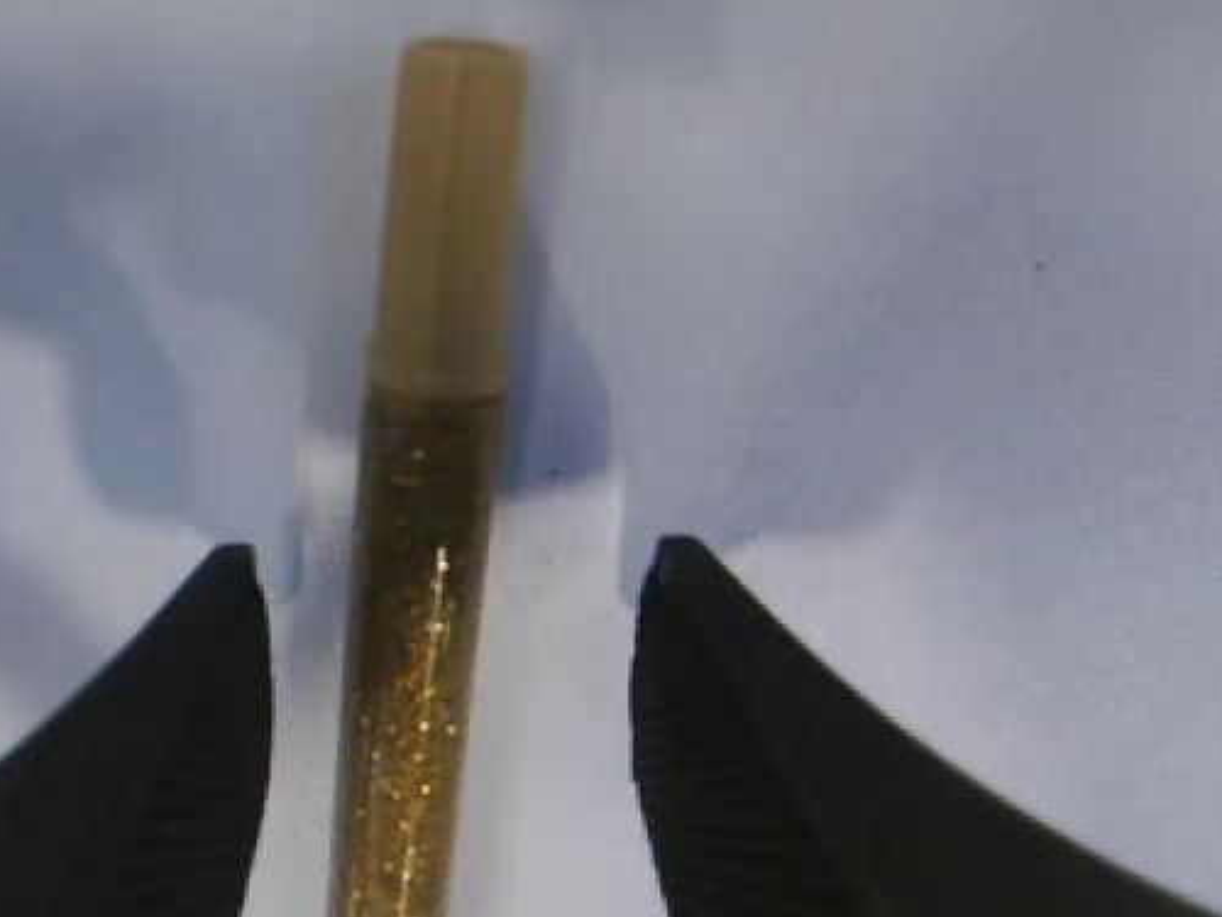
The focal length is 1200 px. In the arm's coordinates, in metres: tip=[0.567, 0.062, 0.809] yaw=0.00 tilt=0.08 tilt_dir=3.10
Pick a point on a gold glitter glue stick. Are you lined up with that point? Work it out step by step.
Gold glitter glue stick: at (414, 690)
Spot straight below the gripper: (443, 575)
Offset right in the image: about -0.003 m
Offset up in the image: about -0.013 m
Image right, in the arm's axes = (cos(yaw), sin(yaw)) = (cos(0.00), sin(0.00)) = (1.000, 0.000)
Image up, in the arm's axes = (-sin(yaw), cos(yaw)) = (0.000, 1.000)
Move = offset right * image right + offset up * image up = -0.003 * (1.000, 0.000) + (-0.013) * (0.000, 1.000) = (-0.003, -0.013) m
Target = tip + move = (0.567, 0.062) + (-0.003, -0.013) = (0.564, 0.049) m
Distance to move = sqrt((-0.003)^2 + (-0.013)^2) = 0.013 m
Lined up (within 0.02 m)? 0.013 < 0.02, so yes
